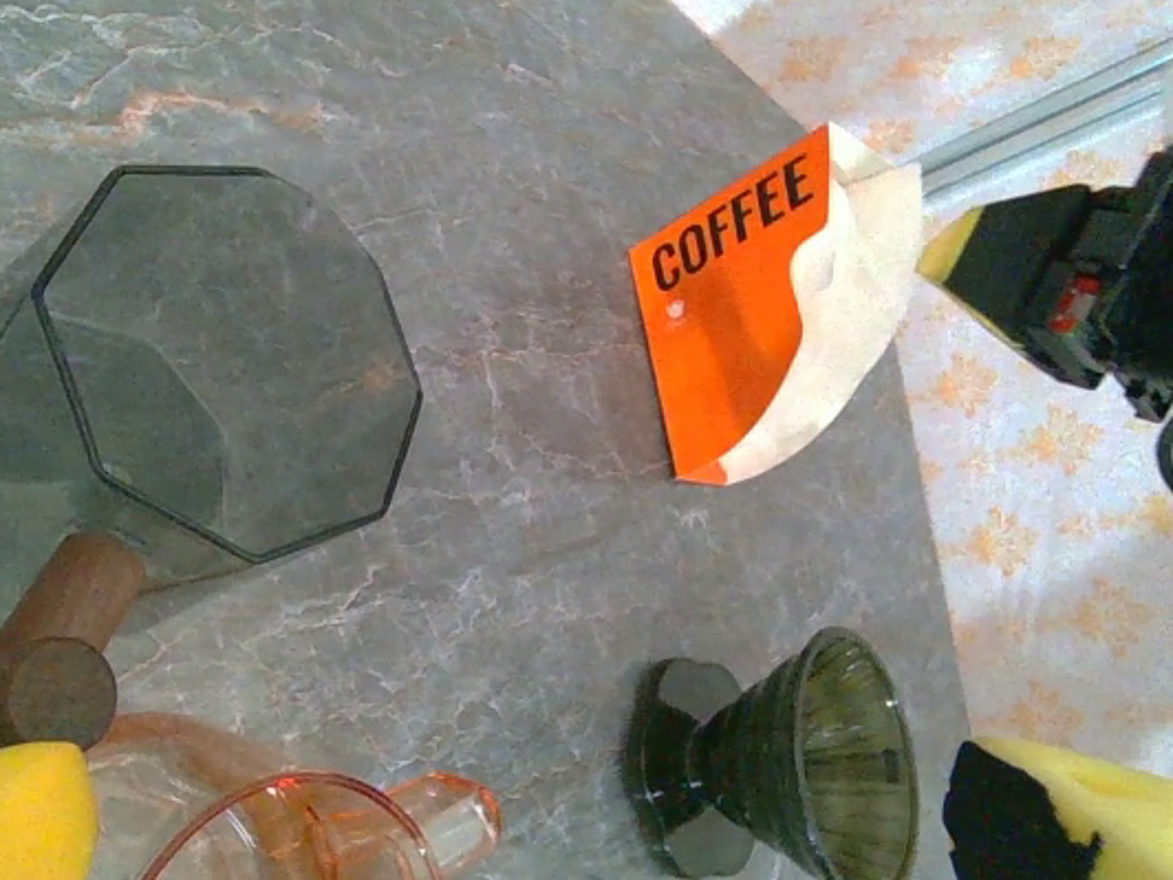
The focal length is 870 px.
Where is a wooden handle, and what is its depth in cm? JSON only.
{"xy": [82, 594], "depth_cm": 15.2}
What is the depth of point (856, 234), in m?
0.383
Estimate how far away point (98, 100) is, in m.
0.266
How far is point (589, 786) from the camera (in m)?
0.346
